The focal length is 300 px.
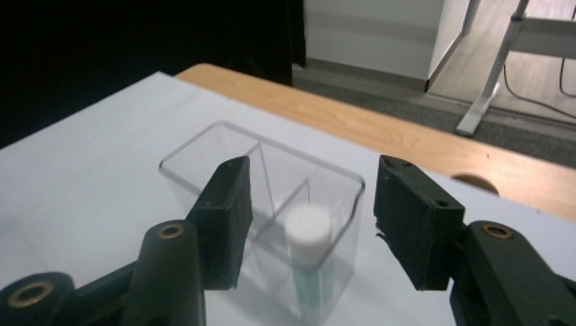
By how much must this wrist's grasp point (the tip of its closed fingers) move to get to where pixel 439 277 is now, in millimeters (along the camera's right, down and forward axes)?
(30, 23, -37)

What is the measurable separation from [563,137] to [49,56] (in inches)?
66.62

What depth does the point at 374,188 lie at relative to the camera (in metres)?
0.299

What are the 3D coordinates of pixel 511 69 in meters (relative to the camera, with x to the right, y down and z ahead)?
(1.141, -0.472, 1.492)

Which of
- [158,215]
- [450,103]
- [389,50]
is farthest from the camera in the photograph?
[389,50]

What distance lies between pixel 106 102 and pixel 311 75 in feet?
4.336

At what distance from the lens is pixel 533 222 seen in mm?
252

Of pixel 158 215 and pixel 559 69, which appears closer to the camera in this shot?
pixel 158 215

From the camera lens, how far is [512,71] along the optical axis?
1.485 m

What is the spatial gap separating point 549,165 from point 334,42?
4.848 feet

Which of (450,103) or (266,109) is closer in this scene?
(266,109)

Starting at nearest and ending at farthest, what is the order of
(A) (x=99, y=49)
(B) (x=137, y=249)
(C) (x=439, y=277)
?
(C) (x=439, y=277) < (B) (x=137, y=249) < (A) (x=99, y=49)

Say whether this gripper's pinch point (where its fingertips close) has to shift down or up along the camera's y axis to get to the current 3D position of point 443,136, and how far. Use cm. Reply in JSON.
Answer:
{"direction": "up", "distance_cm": 4.0}

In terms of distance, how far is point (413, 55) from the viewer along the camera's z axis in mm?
1405

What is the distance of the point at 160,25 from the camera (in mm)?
957

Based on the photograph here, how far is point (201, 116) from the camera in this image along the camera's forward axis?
0.433m

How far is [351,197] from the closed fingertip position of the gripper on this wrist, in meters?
0.084

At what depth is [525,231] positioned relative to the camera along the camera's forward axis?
9.70 inches

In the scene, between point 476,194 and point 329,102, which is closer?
point 476,194

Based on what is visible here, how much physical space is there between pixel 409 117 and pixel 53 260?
1.310 metres

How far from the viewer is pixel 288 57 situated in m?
1.260

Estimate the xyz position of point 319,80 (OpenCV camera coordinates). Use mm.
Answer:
(178, -449, 1620)

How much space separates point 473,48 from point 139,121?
1897mm

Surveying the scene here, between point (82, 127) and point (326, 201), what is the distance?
16.24 inches

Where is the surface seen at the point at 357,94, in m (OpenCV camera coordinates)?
(0.354, -0.343, 1.483)

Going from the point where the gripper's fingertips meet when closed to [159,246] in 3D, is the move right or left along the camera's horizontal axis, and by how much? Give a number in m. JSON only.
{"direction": "left", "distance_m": 0.036}

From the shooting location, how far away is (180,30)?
1.024 meters
